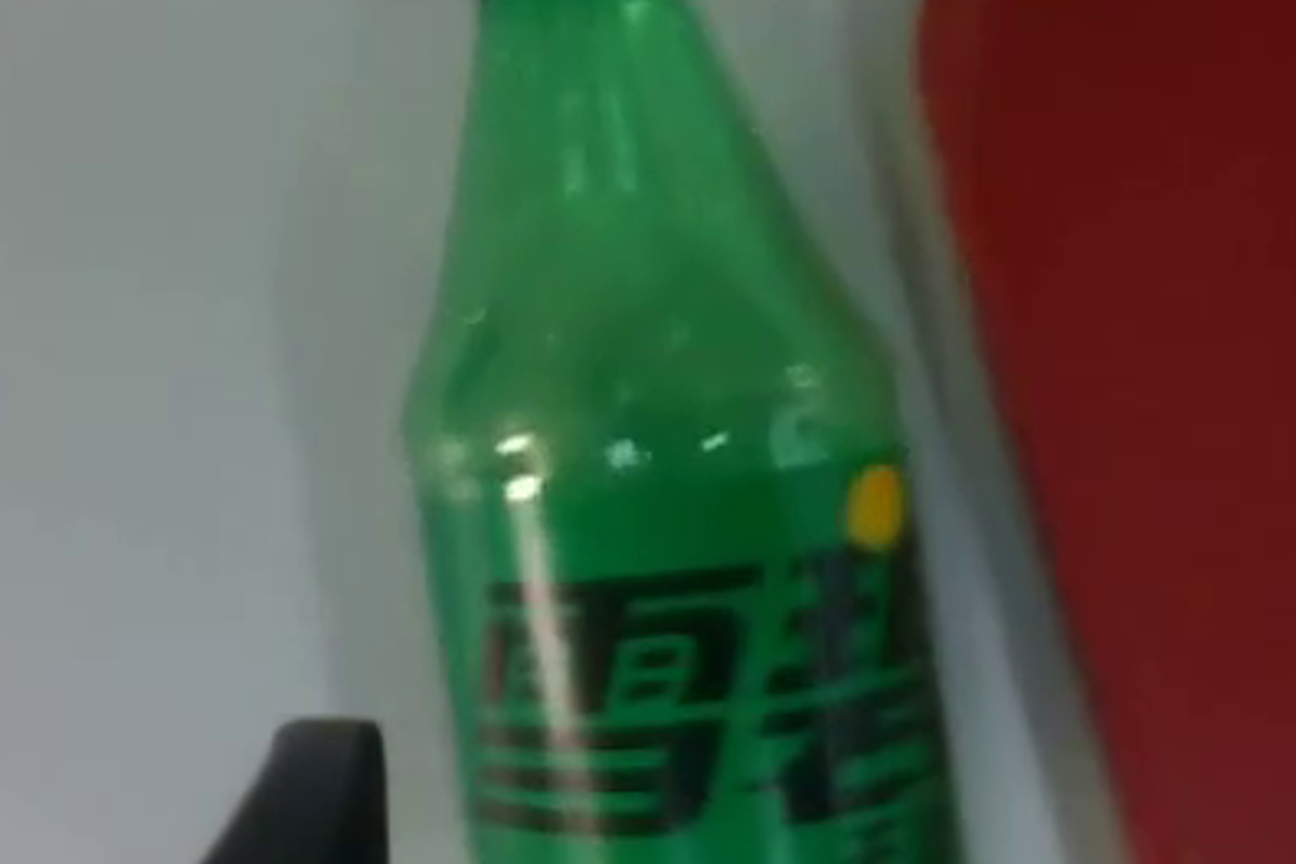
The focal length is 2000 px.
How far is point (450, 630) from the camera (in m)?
0.241
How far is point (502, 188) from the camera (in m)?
0.246
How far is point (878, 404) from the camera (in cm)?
23.7
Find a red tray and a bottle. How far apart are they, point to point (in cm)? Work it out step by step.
Red tray: at (1202, 31), depth ≈ 27.9 cm
Bottle: at (649, 397), depth ≈ 22.6 cm
Difference in the image plane ≈ 9.5 cm
Depth difference = 27.9 − 22.6 = 5.3 cm
Straight-line distance = √(difference in the image plane² + depth difference²) = √(9.5² + 5.3²) = 10.9 cm
